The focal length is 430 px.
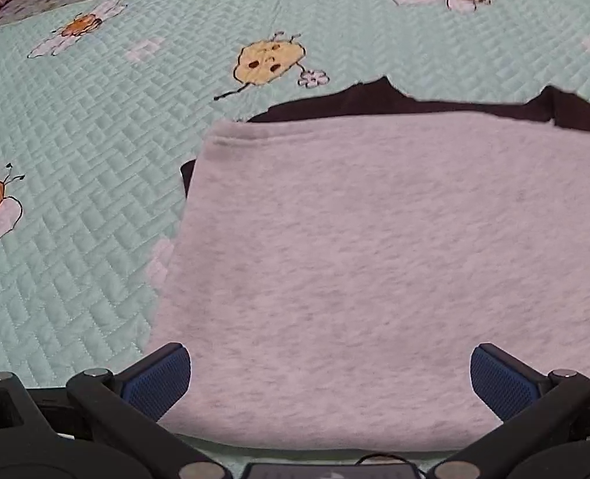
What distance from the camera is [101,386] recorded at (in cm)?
8.9

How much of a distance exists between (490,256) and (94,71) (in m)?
0.49

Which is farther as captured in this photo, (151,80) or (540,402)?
(151,80)

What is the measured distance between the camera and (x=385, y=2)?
0.50 m

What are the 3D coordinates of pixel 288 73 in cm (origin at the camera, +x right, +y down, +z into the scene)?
(-0.8, -16.4, 41.1)

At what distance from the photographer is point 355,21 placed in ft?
1.56

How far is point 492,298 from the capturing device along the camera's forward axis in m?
0.22

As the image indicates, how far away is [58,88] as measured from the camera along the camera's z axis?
469 millimetres

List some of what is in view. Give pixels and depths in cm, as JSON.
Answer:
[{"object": "grey fleece rectangle", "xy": [442, 261], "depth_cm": 24.0}, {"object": "dark garment", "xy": [442, 107], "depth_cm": 34.6}, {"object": "bed", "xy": [34, 168], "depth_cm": 37.8}]

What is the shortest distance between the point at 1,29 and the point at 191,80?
675 mm

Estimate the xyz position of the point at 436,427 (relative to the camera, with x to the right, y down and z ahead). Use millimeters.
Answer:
(67, 92, 190)

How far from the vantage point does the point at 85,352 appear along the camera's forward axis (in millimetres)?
255

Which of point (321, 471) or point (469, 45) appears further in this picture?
point (469, 45)

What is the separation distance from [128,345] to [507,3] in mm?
614

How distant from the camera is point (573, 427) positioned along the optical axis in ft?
0.25

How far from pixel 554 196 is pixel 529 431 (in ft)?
0.78

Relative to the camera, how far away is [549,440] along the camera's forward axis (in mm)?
67

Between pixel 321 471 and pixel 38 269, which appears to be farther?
pixel 38 269
